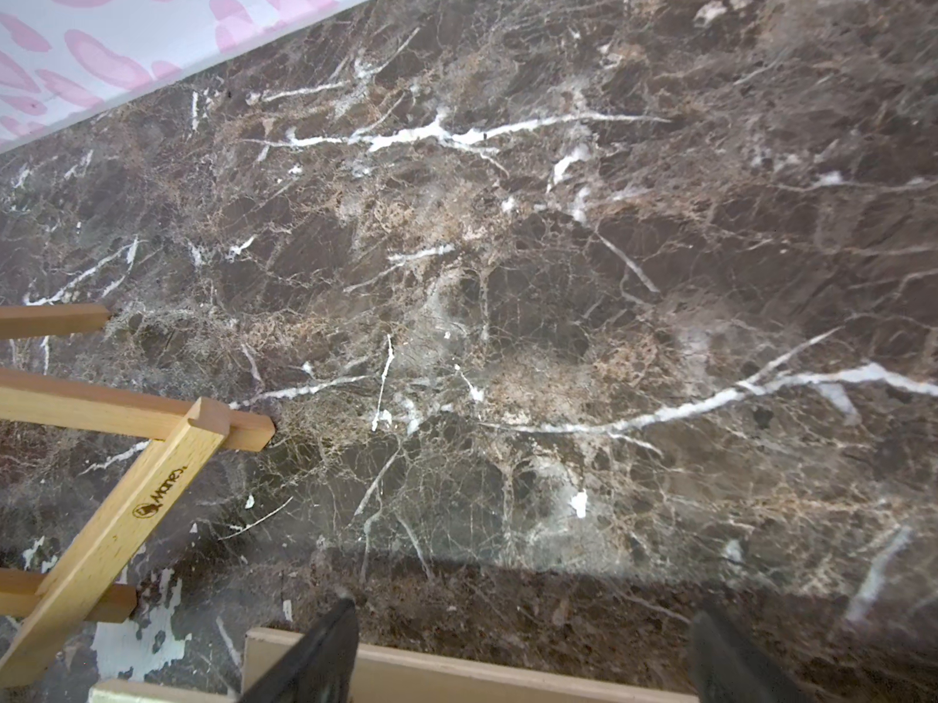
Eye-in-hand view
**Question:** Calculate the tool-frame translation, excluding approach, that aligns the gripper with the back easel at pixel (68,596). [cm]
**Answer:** left by 25 centimetres / down by 12 centimetres

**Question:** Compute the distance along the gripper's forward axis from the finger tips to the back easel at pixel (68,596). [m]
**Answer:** 0.07 metres

